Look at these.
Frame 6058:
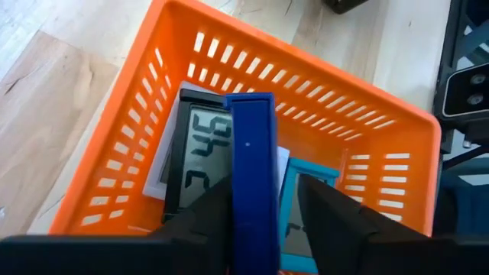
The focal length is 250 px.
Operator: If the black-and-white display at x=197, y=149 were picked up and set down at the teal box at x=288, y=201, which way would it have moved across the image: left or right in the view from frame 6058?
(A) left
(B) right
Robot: (B)
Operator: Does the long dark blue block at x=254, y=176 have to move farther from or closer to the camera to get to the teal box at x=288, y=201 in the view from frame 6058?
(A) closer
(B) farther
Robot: (B)
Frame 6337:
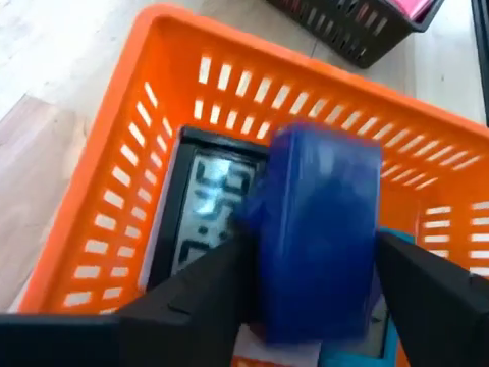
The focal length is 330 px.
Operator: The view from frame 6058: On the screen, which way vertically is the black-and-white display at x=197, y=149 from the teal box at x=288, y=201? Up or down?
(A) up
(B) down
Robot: (A)
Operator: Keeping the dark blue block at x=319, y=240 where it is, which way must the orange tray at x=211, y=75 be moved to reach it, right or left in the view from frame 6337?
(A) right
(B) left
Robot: (A)
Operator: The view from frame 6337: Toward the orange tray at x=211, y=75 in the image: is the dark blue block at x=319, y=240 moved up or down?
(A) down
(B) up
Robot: (B)
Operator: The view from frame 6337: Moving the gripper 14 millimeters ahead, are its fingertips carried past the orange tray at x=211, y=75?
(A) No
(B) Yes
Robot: (A)
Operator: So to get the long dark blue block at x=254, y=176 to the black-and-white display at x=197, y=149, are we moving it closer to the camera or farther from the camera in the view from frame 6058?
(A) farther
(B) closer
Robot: (A)
